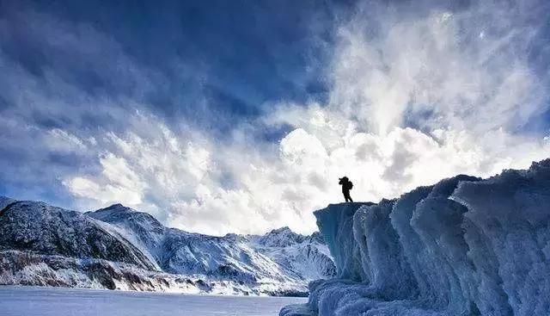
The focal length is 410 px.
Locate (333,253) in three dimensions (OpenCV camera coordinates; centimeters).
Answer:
(509, 838, 3606)

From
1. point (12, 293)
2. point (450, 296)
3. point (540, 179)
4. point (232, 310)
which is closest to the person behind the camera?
point (540, 179)

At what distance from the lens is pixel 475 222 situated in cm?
833

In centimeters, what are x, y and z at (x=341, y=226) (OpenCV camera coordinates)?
(474, 483, 2920)

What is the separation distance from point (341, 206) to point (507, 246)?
2219 cm

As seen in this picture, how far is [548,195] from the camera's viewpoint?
6.92 meters

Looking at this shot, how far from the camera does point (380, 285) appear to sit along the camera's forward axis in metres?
16.0

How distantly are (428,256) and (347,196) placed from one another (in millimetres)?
19825

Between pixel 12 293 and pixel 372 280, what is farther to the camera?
pixel 12 293

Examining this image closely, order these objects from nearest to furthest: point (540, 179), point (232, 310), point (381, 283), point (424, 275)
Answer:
point (540, 179), point (424, 275), point (381, 283), point (232, 310)

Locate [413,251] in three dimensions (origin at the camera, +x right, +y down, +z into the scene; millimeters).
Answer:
(4494, 3033, 13297)

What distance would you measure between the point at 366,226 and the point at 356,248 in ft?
22.8

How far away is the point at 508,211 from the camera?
7504 mm

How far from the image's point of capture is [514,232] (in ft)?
24.5

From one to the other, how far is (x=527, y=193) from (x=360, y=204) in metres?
21.0

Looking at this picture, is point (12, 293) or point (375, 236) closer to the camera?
point (375, 236)

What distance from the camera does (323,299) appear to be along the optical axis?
19172 millimetres

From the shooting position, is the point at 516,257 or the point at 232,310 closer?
the point at 516,257

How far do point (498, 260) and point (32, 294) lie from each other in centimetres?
8747

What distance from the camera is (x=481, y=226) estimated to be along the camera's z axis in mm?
8219

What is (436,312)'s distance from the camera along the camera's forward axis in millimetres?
10320

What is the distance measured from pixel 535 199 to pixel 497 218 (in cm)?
87

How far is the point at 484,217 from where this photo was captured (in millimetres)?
8039
